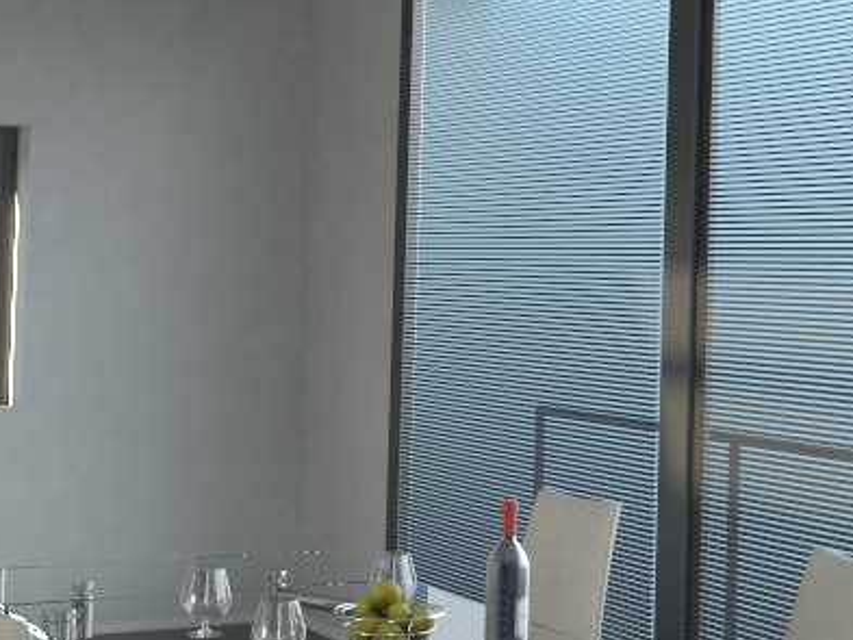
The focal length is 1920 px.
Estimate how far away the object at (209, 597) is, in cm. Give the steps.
Opposite edges: (205, 564), (205, 639)
Physical size ≈ 15.2 cm
Size in the image = 639 − 564 = 75 px
Depth = focal length × physical size ÷ size in the image = 1920 × 15.2 ÷ 75 = 389.1 cm
